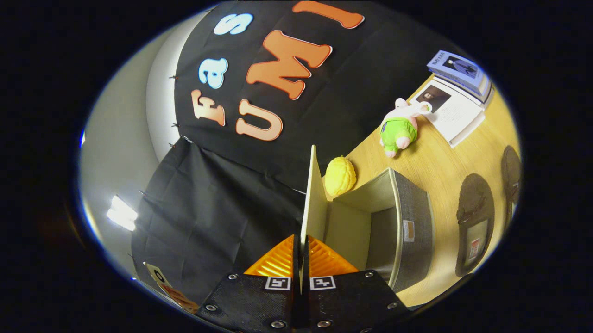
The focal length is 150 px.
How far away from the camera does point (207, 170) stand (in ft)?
3.470

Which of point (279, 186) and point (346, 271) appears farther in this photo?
point (279, 186)

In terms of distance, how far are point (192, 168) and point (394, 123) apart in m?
1.377

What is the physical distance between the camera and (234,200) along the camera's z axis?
3.281 feet

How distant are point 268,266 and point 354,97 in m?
0.720

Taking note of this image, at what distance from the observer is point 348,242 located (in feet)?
1.047

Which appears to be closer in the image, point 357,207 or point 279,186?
point 357,207

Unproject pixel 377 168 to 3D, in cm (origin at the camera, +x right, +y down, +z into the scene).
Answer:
(27.9, -1.7, 50.0)

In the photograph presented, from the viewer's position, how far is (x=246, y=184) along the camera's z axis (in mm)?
1097

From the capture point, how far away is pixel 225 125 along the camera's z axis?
92.5cm

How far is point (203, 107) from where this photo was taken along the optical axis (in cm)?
82.4

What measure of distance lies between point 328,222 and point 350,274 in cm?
26.5

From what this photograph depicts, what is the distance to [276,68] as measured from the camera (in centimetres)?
53.4

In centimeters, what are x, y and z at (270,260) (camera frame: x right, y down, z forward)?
(-2.2, 7.5, 9.4)

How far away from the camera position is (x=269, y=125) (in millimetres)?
837

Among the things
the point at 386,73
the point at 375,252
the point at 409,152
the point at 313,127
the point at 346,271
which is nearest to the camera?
the point at 346,271

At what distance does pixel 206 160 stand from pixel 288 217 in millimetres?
858

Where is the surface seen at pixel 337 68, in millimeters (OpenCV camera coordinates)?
(154, -503, 475)

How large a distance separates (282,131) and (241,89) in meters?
0.382

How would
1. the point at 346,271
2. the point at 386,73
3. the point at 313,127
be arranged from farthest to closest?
the point at 313,127 > the point at 386,73 > the point at 346,271

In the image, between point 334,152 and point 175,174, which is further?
point 175,174

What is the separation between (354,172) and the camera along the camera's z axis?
23.24 inches

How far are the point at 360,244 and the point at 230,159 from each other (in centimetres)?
120.0
